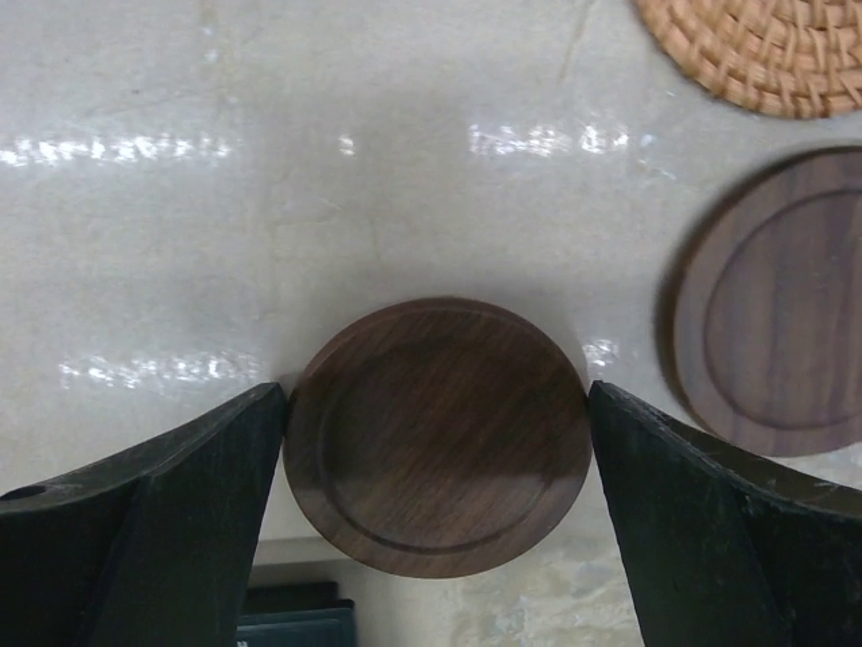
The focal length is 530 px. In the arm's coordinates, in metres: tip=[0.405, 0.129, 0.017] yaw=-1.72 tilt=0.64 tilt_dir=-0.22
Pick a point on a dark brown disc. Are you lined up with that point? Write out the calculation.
Dark brown disc: at (438, 452)
Going straight down, the gripper lands at: (436, 395)
Error right in the picture ≈ 0.000 m
Error up in the picture ≈ -0.015 m
Picture right, in the arm's axes = (cos(yaw), sin(yaw)) = (cos(-1.72), sin(-1.72)) = (-0.149, -0.989)
Picture up, in the arm's axes = (-sin(yaw), cos(yaw)) = (0.989, -0.149)
Move = error right · picture right + error up · picture up = 0.000 · (-0.149, -0.989) + (-0.015) · (0.989, -0.149) = (-0.015, 0.002) m
Target = tip + move = (0.405, 0.129) + (-0.015, 0.002) = (0.390, 0.131) m
Length of the move = √((-0.015)² + 0.002²) = 0.015 m
Lined up (within 0.02 m)? 0.015 < 0.02, so yes
